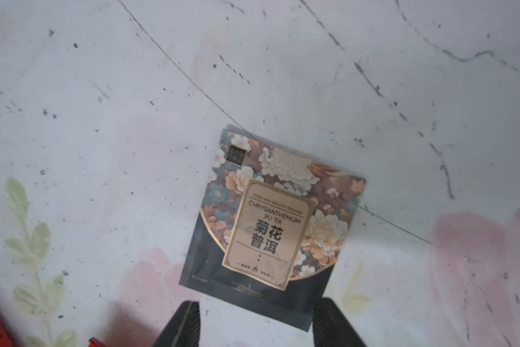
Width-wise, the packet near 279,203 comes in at 8.0 centimetres.
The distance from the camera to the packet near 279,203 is 14.7 centimetres.
